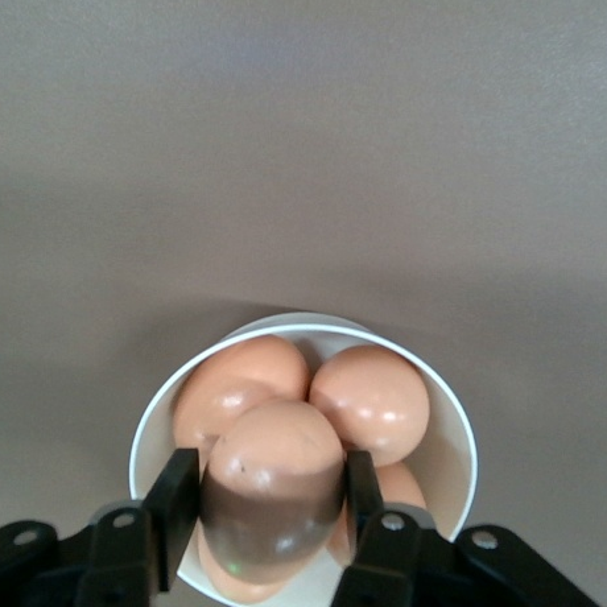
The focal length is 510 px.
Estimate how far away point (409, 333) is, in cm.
21.1
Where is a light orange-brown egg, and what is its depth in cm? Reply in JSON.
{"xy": [367, 389], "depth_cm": 16.9}
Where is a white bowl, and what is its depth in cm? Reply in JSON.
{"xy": [444, 461], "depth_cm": 18.8}
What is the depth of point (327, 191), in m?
0.193
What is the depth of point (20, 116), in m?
0.181
